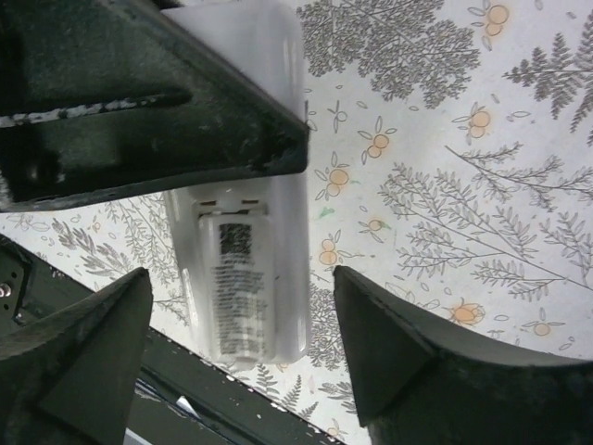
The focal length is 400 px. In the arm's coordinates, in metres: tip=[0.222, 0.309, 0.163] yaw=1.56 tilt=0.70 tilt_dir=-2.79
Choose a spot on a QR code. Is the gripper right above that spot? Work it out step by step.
QR code: pixel (233, 232)
Going straight down, the gripper lands at: (242, 276)
Gap right in the picture ~ 0.003 m
Gap up in the picture ~ 0.021 m
Picture right, in the arm's axes = (cos(yaw), sin(yaw)) = (cos(1.56), sin(1.56)) = (0.011, 1.000)
Picture up, in the arm's axes = (-sin(yaw), cos(yaw)) = (-1.000, 0.011)
Move = gap right * picture right + gap up * picture up = 0.003 * (0.011, 1.000) + 0.021 * (-1.000, 0.011) = (-0.021, 0.003) m
New position = tip + move = (0.222, 0.309) + (-0.021, 0.003) = (0.201, 0.312) m
Length of the move = sqrt((-0.021)**2 + 0.003**2) = 0.021 m
Lined up (within 0.02 m)? 0.021 >= 0.02, so no
